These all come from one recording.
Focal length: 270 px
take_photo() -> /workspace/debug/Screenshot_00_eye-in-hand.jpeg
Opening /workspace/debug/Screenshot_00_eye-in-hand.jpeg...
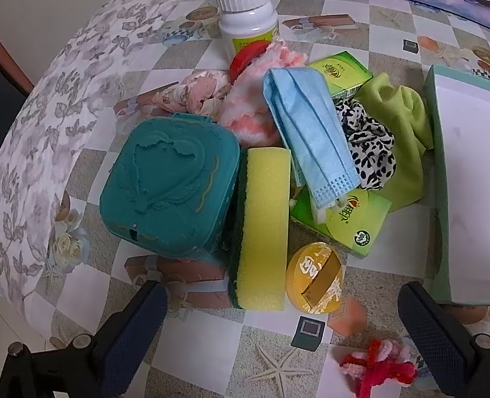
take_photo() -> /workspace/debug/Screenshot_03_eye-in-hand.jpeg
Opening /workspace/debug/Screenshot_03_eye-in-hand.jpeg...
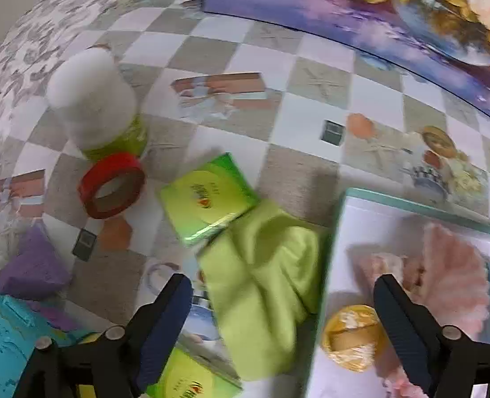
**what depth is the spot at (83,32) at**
Roughly 11.7 inches.

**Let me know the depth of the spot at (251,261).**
Maybe 6.8 inches.

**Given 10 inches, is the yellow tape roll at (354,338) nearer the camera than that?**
yes

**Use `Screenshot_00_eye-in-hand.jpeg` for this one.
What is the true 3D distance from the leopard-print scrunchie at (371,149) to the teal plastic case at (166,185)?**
About 5.5 inches apart.

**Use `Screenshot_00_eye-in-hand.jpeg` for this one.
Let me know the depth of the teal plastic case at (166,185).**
5.7 inches or so.

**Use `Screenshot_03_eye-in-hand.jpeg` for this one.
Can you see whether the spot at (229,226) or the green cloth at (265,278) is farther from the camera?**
Farther: the spot at (229,226)

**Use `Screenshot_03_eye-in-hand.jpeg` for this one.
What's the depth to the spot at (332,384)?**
The camera is 6.6 inches from the spot at (332,384).

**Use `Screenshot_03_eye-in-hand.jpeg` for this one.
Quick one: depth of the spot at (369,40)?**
It's 10.7 inches away.

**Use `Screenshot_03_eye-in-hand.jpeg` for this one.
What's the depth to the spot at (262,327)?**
7.0 inches or so.

